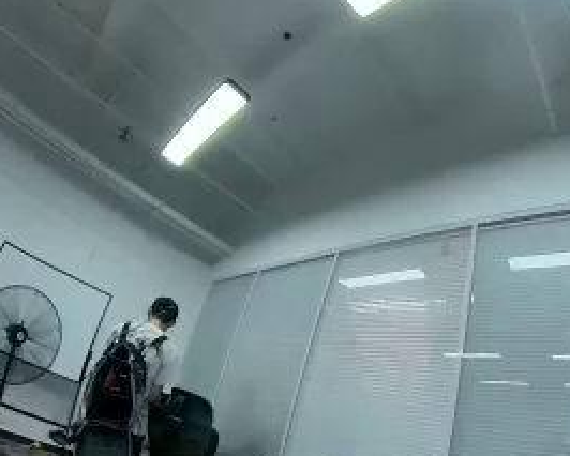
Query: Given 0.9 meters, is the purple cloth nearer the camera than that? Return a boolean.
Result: This photo doesn't show any purple cloth.
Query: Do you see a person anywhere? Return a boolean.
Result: true
